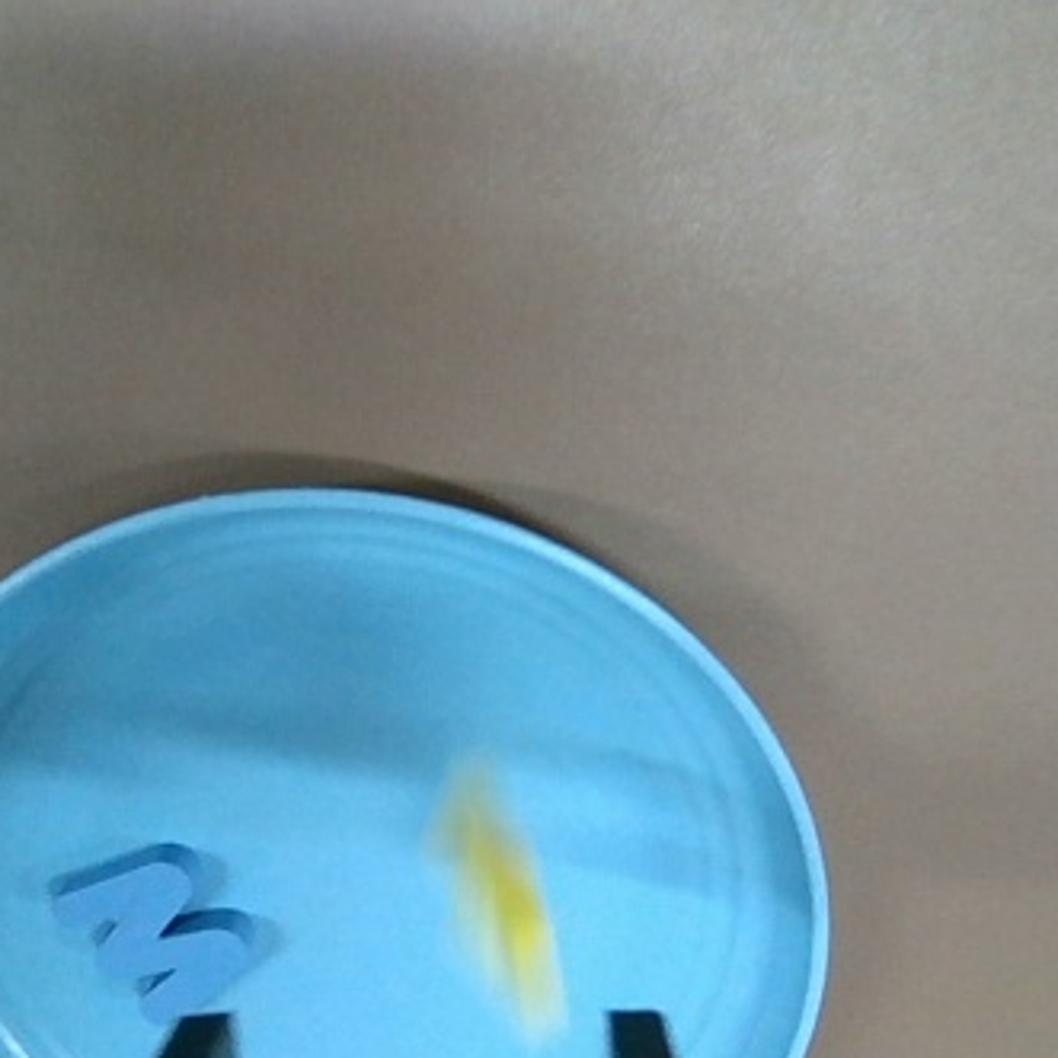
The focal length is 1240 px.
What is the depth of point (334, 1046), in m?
0.279
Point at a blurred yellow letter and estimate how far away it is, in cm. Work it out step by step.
Location: (503, 899)
Opposite edges: (458, 913), (542, 890)
Size in pixels = sqrt((542 - 458)^2 + (913 - 890)^2) = 87 px
Real size: about 1.9 cm
Depth = focal length * real size / size in pixels = 1240 * 1.9 / 87 = 27.1 cm
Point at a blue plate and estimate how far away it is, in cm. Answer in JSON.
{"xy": [340, 647], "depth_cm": 24.4}
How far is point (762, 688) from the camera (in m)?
0.253
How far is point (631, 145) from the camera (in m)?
0.216
